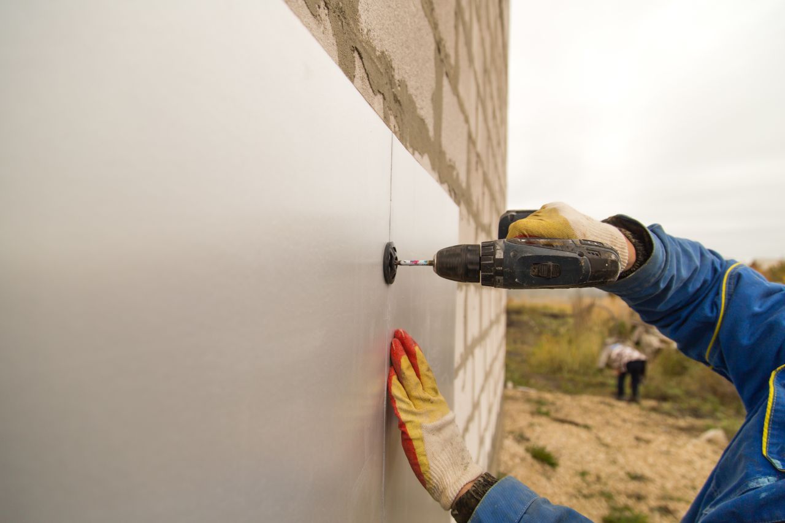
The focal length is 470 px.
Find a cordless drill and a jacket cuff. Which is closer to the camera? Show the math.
Cordless drill: pixel (519, 262), depth: about 45.3 cm
Jacket cuff: pixel (644, 270), depth: about 61.7 cm
Compare the depths: 45.3 < 61.7
Answer: cordless drill
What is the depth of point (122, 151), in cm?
23.3
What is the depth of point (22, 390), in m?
0.214
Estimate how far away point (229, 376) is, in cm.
27.6
